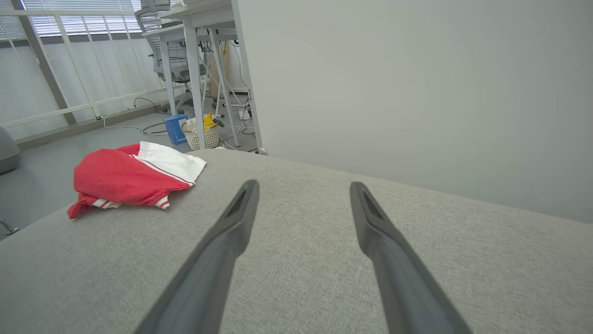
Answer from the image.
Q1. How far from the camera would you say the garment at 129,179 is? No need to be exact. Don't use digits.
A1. thirty-six centimetres

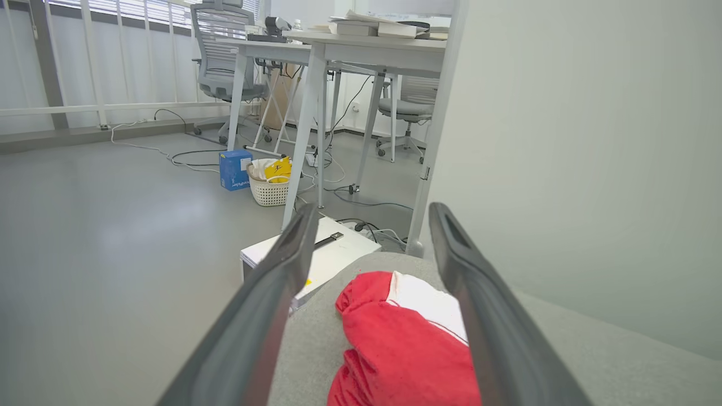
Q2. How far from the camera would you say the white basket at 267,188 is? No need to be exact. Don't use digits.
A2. one hundred thirty-six centimetres

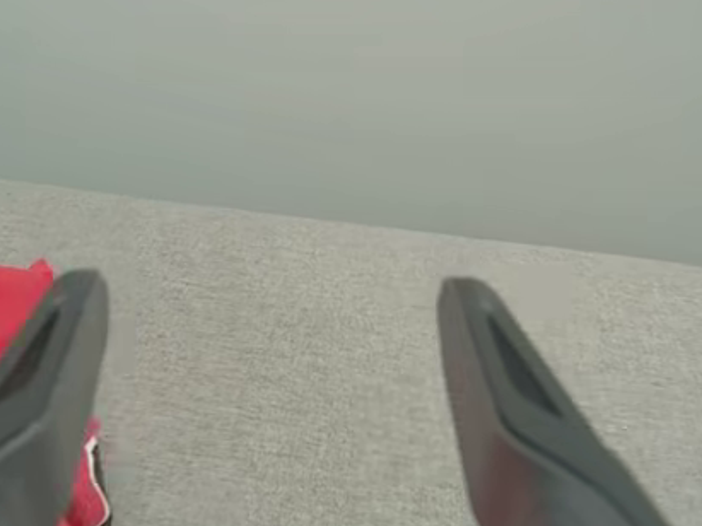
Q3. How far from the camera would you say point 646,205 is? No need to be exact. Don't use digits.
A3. sixty-three centimetres

